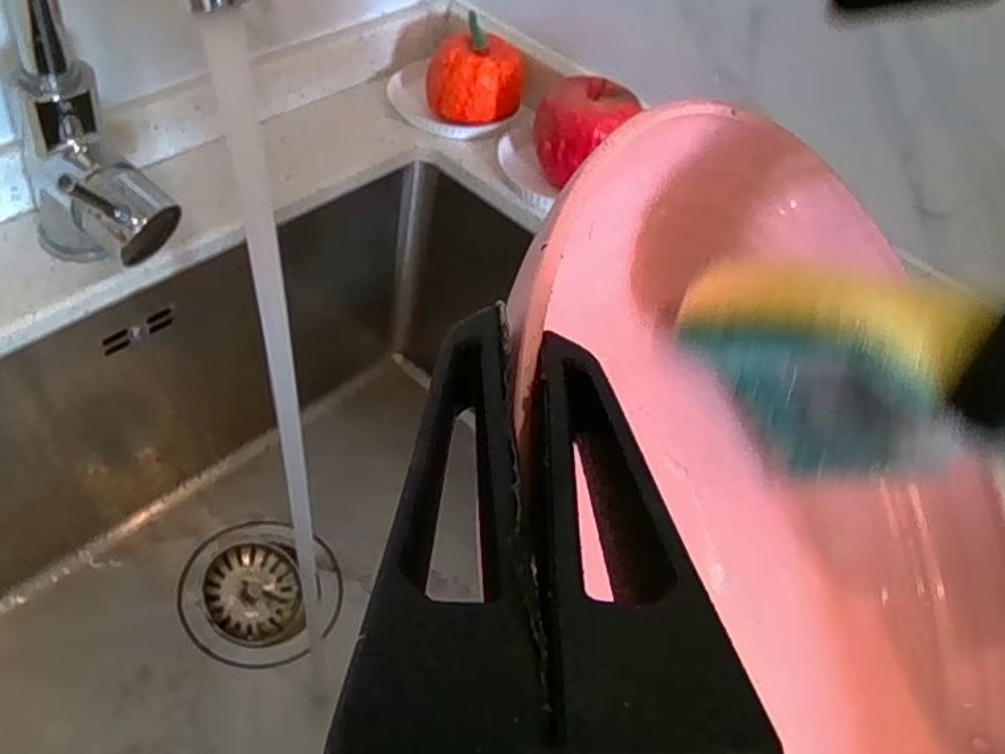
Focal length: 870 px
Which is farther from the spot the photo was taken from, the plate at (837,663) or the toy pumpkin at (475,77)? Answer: It's the toy pumpkin.
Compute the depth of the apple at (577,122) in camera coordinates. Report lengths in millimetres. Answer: Depth: 586 mm.
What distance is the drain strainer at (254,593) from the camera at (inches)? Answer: I'd estimate 26.3 in.
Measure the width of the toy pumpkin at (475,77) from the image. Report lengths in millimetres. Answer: Close to 76 mm.
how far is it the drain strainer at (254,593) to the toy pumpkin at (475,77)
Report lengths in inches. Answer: Roughly 16.8 in in a straight line.
